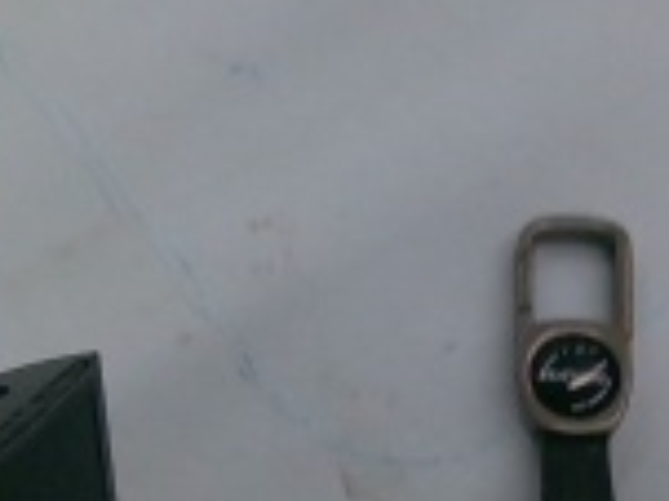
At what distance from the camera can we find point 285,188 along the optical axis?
0.194 meters

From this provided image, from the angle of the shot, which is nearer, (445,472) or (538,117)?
(445,472)

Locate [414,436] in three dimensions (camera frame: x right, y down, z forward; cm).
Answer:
(1.5, 3.4, 17.2)

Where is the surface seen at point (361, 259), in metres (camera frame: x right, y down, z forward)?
(0.006, 0.002, 0.187)

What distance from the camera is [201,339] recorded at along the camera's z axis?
0.184 m

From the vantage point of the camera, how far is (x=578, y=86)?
0.644 ft

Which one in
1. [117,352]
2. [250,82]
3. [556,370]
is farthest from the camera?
[250,82]

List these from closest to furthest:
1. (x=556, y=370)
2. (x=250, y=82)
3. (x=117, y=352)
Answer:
1. (x=556, y=370)
2. (x=117, y=352)
3. (x=250, y=82)

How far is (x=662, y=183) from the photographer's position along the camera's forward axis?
0.609 ft

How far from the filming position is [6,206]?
0.200 metres

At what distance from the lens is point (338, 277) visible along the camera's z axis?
18.6 centimetres

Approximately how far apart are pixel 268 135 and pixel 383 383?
5.7cm

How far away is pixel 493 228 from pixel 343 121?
0.038 meters

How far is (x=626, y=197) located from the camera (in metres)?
0.185

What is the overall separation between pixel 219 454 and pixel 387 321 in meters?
0.039

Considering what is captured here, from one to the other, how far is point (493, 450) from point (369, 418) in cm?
2.3

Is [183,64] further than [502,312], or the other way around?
[183,64]

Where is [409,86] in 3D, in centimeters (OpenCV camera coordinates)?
(1.6, -3.3, 20.1)

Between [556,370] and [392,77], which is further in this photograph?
[392,77]

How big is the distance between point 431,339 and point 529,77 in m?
0.060

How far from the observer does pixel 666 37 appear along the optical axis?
0.198m

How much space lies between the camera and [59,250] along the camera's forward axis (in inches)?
7.67

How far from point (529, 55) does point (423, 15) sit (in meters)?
0.024
